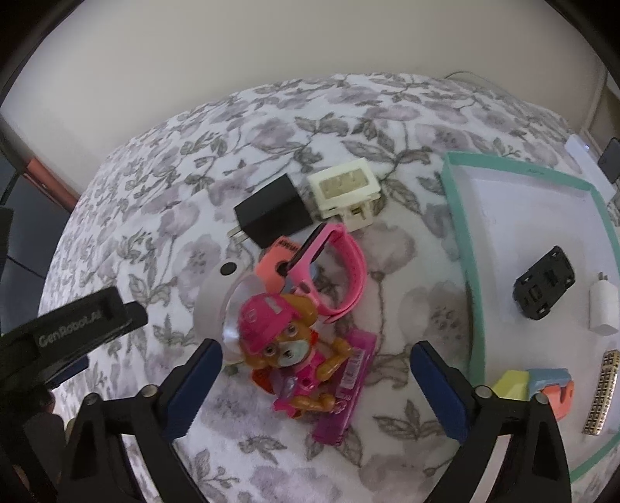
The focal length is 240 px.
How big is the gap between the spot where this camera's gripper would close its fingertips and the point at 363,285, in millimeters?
52

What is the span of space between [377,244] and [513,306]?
0.12 m

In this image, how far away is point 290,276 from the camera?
0.14 metres

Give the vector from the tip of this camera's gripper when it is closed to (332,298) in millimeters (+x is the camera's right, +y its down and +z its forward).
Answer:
(12, -18, 41)

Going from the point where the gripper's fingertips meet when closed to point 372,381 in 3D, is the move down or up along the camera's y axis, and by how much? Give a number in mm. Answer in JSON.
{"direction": "down", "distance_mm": 35}

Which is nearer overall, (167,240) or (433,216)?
(433,216)

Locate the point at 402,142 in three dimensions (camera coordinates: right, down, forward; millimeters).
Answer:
(93, -139, 213)

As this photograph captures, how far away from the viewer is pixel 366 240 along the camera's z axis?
182 millimetres

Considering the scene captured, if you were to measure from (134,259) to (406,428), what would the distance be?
33.3 cm

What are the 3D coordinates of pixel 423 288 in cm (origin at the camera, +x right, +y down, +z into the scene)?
(7.8, 1.1, 15.8)

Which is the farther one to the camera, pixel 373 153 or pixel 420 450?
pixel 373 153

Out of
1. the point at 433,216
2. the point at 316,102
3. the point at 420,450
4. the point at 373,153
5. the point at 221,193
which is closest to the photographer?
the point at 420,450

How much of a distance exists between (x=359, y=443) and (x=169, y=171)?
409mm

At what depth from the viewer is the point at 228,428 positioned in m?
0.15

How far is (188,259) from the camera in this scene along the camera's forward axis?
216 mm

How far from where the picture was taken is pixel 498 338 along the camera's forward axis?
0.419 feet

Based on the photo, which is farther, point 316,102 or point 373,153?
point 316,102

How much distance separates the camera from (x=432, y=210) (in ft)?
0.59

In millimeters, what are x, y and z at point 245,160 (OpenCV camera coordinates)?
(-81, -132, 250)

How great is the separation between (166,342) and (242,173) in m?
0.19

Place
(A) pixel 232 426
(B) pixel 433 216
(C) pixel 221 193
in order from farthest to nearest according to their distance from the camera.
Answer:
(C) pixel 221 193
(B) pixel 433 216
(A) pixel 232 426

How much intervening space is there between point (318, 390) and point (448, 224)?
0.16 m

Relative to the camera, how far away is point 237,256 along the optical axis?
20.2cm

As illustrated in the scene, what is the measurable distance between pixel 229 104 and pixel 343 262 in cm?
39.3

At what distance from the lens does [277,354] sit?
0.368ft

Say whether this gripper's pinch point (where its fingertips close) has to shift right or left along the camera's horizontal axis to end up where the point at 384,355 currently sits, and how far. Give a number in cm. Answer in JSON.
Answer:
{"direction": "right", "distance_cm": 4.5}

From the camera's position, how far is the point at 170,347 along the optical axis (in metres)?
0.18
